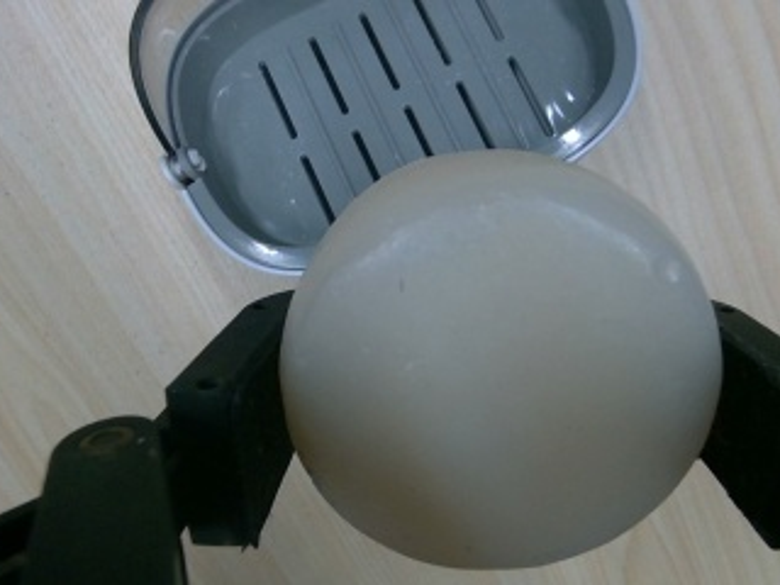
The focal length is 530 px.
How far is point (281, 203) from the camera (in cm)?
17.2
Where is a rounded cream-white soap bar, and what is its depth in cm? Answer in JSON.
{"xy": [500, 361], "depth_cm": 7.1}
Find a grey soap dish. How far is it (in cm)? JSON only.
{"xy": [303, 91], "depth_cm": 16.9}
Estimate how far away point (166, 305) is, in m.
0.194
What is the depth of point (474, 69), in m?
0.173
